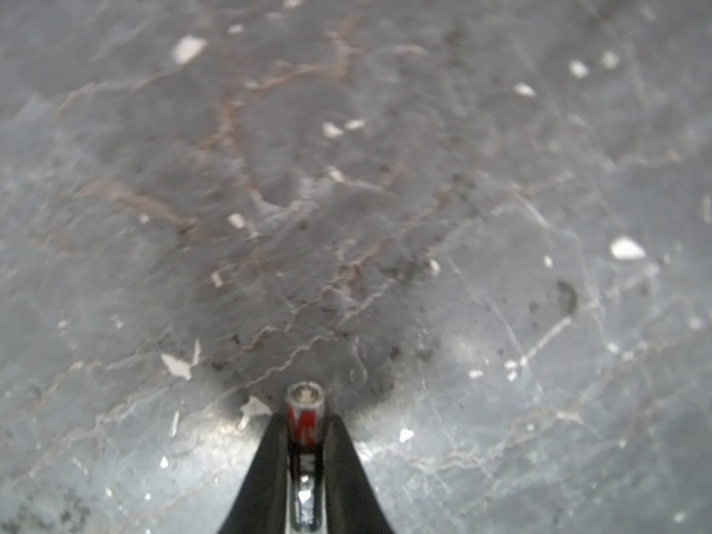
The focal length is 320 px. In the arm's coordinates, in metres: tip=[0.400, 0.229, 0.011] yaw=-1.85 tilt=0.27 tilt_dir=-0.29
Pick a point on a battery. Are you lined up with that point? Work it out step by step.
Battery: pixel (306, 393)
Going straight down, the gripper lands at: (305, 424)
Gap right in the image ~ 0.000 m
Gap up in the image ~ 0.009 m
Image right, in the arm's axes = (cos(yaw), sin(yaw)) = (cos(-1.85), sin(-1.85)) = (-0.276, -0.961)
Image up, in the arm's axes = (-sin(yaw), cos(yaw)) = (0.961, -0.276)
Move = gap right * image right + gap up * image up = 0.000 * (-0.276, -0.961) + 0.009 * (0.961, -0.276) = (0.009, -0.002) m
Goal = tip + move = (0.400, 0.229) + (0.009, -0.002) = (0.409, 0.227) m
Length of the move = sqrt(0.009**2 + (-0.002)**2) = 0.009 m
Lined up (within 0.02 m)? 0.009 < 0.02, so yes
